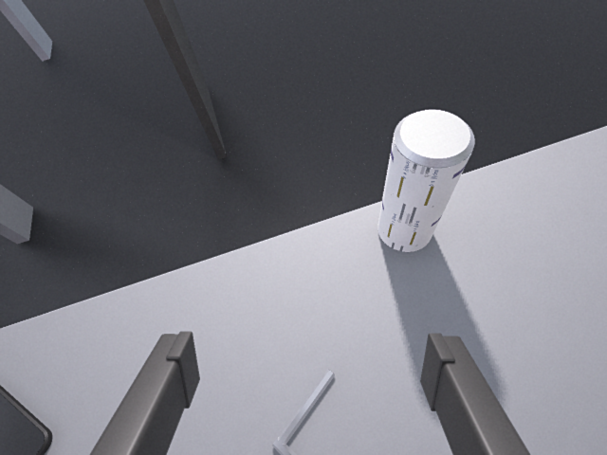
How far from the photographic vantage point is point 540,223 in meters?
0.333

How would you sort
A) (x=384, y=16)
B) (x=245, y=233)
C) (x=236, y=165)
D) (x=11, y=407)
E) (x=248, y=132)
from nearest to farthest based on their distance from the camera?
(x=11, y=407)
(x=245, y=233)
(x=236, y=165)
(x=248, y=132)
(x=384, y=16)

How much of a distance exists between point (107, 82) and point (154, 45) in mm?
381

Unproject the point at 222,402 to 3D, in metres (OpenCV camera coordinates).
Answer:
(-0.067, 0.145, 0.281)

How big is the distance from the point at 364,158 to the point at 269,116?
0.532 metres

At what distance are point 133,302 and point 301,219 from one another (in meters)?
1.019

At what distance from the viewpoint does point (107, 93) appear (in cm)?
187.7

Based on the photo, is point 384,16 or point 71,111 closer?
point 71,111

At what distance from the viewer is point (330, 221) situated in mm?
358

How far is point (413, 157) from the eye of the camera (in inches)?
8.79

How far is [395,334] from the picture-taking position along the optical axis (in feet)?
0.965

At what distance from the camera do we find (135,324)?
322 mm

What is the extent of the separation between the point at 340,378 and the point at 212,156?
1422 millimetres

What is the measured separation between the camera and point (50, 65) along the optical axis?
2076 millimetres

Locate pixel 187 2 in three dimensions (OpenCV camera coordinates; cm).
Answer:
(-79.2, -153.6, 230.5)

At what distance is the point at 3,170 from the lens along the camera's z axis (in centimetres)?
164.9

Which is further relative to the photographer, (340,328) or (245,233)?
(245,233)
